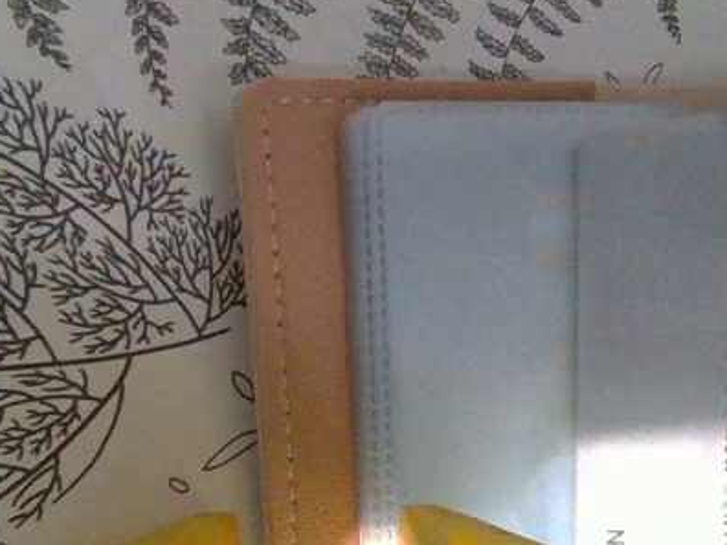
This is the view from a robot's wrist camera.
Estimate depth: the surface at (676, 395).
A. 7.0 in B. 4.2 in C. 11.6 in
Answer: B
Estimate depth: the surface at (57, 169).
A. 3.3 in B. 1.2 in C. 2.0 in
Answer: A
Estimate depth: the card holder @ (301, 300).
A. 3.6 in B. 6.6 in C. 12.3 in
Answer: A
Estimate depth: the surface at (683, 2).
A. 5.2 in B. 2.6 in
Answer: A
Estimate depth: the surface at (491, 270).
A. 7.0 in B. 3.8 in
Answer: B
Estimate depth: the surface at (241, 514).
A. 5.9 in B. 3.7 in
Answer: B
